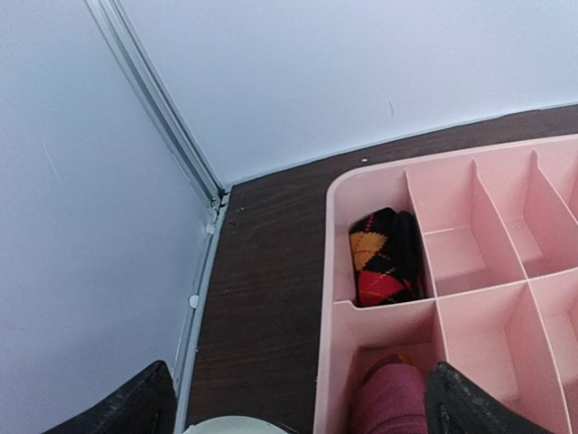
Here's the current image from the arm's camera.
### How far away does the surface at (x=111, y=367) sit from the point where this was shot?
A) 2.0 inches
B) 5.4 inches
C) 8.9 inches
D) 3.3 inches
C

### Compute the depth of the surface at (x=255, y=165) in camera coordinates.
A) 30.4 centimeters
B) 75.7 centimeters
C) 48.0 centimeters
C

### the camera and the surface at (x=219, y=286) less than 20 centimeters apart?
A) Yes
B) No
B

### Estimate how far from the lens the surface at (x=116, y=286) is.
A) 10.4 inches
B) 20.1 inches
A

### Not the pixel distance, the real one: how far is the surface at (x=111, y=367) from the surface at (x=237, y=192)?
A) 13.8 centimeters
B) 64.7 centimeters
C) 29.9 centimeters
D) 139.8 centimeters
C

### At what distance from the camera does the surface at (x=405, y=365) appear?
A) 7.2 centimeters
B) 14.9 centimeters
B

